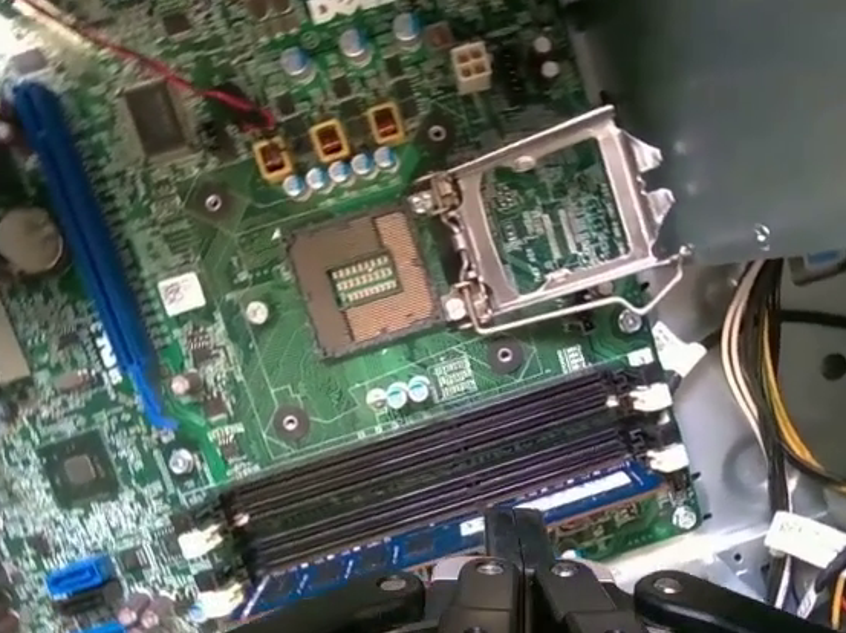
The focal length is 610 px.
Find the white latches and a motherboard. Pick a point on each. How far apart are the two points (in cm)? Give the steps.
White latches: pixel (654, 398), depth ≈ 18.8 cm
Motherboard: pixel (211, 340), depth ≈ 19.8 cm
Offset in the image plane ≈ 14.3 cm
Depth offset = 19.8 − 18.8 = 1.0 cm
Distance = √(offset in the image plane² + depth offset²) = √(14.3² + 1.0²) = 14.3 cm
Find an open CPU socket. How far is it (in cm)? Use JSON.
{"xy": [360, 283], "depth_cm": 19.8}
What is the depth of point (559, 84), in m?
0.193
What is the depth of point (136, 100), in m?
0.187
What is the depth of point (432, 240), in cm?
19.7
